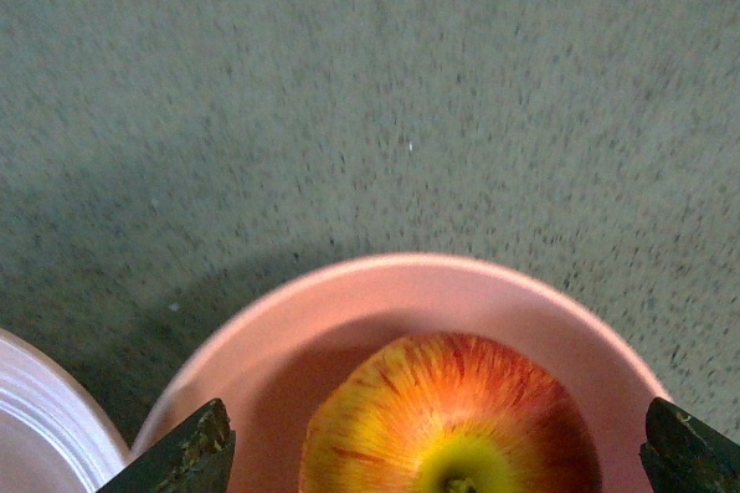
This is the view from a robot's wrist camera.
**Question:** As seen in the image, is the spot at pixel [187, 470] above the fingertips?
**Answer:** no

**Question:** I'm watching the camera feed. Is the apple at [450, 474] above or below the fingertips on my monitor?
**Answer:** below

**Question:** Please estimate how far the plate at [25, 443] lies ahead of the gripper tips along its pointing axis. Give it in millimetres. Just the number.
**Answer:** 25

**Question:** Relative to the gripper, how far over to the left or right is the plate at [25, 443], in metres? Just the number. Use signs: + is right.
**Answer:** -0.113

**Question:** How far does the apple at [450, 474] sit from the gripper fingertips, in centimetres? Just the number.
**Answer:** 1.5

